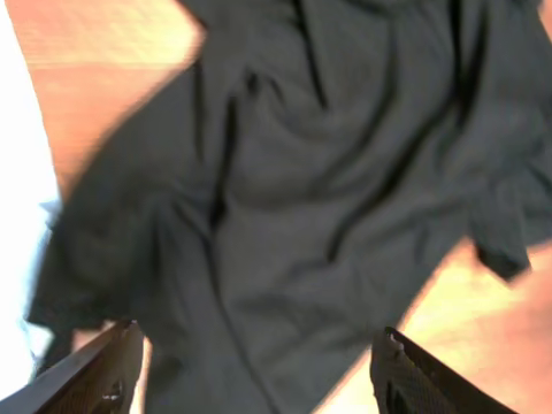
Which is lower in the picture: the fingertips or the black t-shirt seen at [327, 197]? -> the fingertips
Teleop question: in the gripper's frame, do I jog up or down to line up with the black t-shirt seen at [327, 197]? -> down
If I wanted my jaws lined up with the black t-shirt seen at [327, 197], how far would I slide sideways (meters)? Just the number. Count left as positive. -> -0.065
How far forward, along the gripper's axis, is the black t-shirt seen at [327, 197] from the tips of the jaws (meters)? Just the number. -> 0.258
